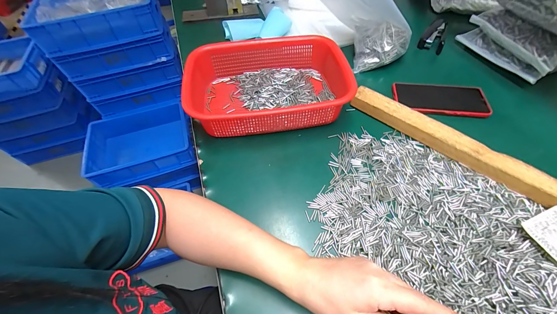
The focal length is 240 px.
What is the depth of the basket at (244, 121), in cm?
46.0
